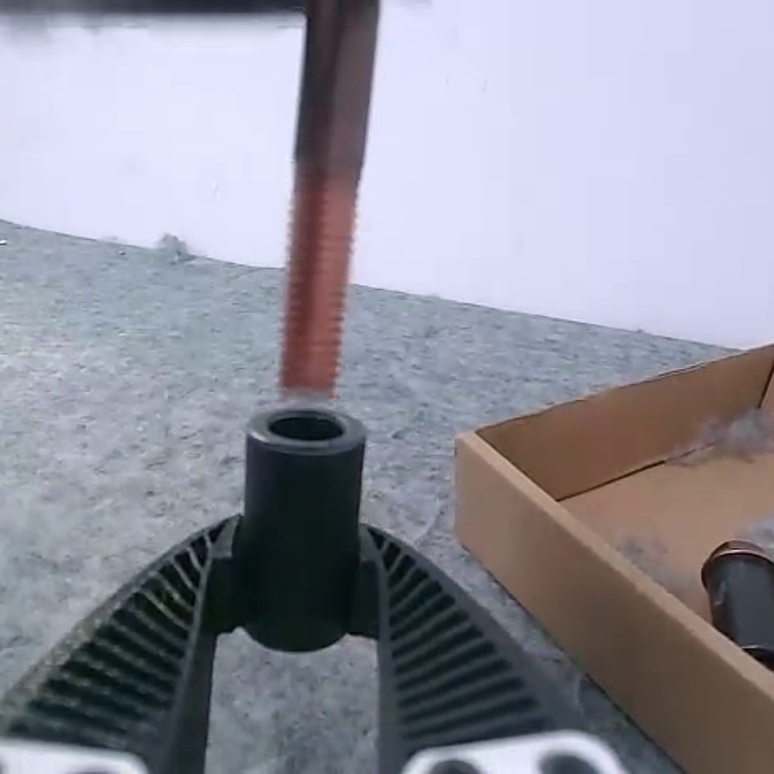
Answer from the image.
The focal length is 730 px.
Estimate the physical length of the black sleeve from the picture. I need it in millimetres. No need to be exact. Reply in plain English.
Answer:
From one end to the other, the black sleeve is roughly 41 mm.
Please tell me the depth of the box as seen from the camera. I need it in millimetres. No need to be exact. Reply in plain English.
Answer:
The camera depth at the box is 194 mm.
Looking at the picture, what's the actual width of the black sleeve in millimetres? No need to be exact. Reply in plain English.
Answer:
The physical width of the black sleeve comes out to 21 mm.
